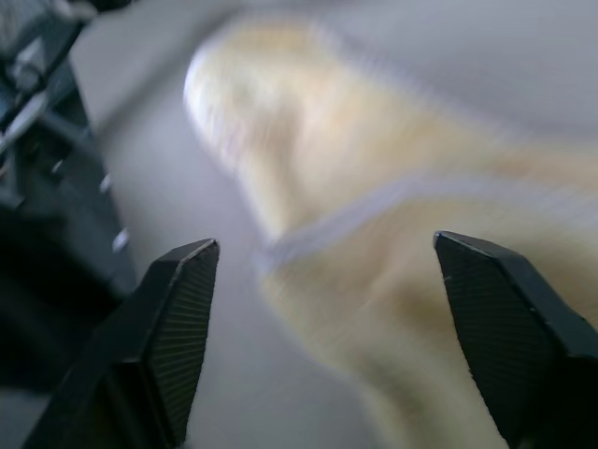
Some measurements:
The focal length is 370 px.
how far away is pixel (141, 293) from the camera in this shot About 2.7 in.
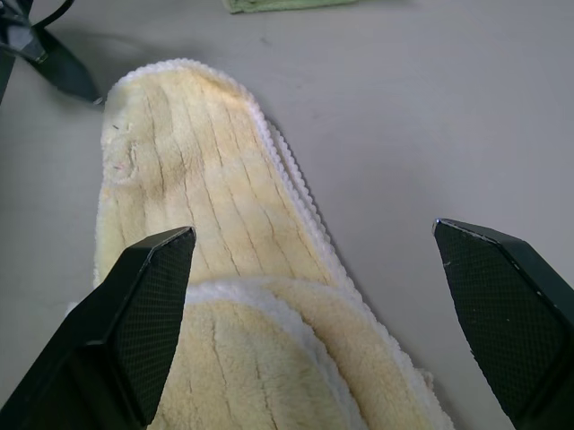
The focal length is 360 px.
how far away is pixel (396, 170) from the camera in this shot About 8.7 in.
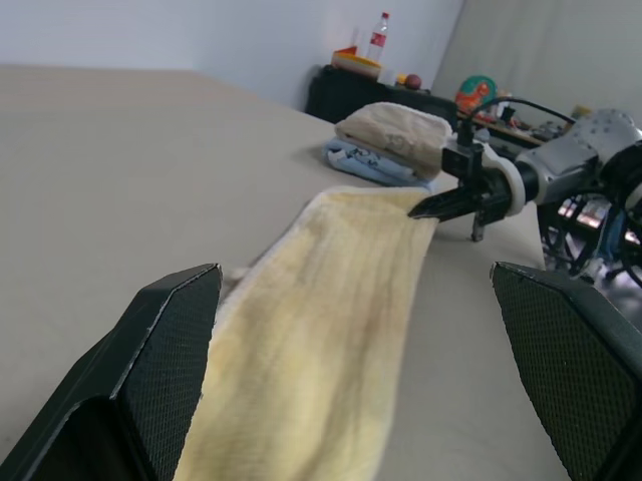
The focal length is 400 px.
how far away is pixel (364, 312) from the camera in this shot About 10.3 in.
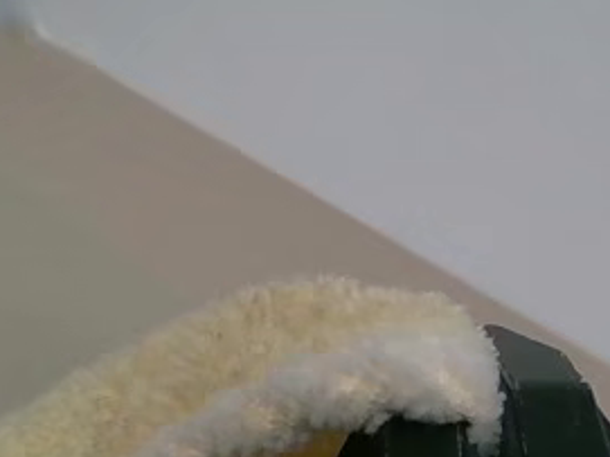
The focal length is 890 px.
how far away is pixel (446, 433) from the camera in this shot About 2.8 in.
